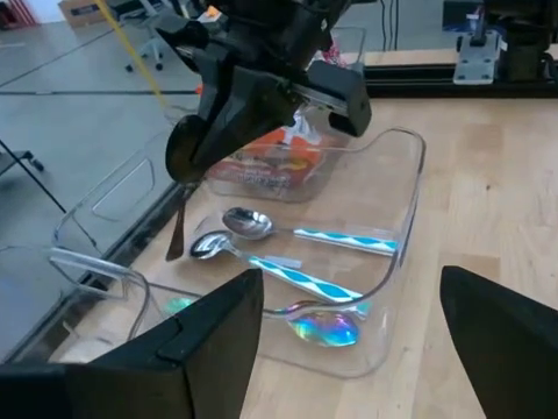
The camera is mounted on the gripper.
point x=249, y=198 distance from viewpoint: 43.9cm
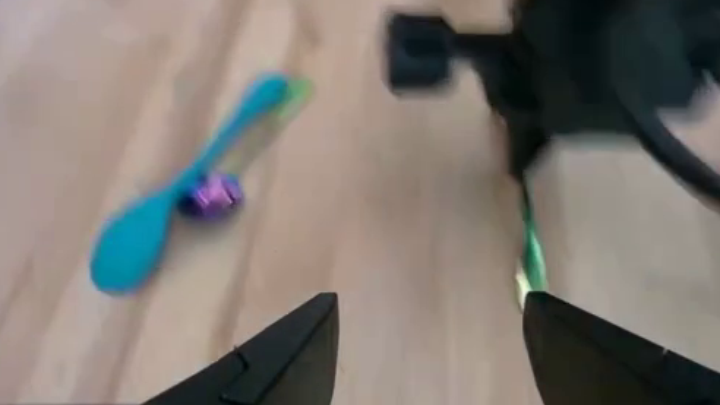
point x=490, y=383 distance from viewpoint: 22.8cm
